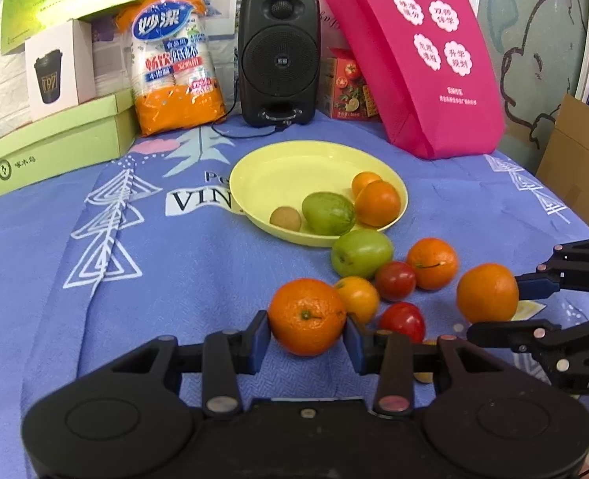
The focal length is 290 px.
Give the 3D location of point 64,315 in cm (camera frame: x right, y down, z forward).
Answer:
(-17.0, 5.4, 16.0)

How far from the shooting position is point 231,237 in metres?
0.24

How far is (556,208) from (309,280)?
1.486 ft

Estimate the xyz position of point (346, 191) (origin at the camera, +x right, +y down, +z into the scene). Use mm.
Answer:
(55, -51, 307)

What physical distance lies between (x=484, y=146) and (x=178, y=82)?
21.30 inches

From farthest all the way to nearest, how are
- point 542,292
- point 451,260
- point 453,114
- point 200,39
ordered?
point 453,114 > point 200,39 > point 451,260 > point 542,292

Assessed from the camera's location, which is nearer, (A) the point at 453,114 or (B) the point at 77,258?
(B) the point at 77,258

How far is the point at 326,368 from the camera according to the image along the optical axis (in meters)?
0.16

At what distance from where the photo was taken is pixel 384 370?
2.99 inches

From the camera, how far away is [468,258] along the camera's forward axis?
23.5cm

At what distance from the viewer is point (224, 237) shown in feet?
0.78

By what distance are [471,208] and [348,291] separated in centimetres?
23.9

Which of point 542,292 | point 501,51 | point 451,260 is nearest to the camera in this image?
point 542,292

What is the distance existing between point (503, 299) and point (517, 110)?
98.0cm

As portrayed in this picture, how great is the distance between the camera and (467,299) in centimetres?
15.1

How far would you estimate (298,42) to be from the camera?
0.37 meters

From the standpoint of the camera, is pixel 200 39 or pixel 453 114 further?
pixel 453 114

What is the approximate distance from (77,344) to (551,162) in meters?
1.32

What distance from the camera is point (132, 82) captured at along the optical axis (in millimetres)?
364

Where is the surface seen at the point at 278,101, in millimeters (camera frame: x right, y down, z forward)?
(-26, -214, 417)

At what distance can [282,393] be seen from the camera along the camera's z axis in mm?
142

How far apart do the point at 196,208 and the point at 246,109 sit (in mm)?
239
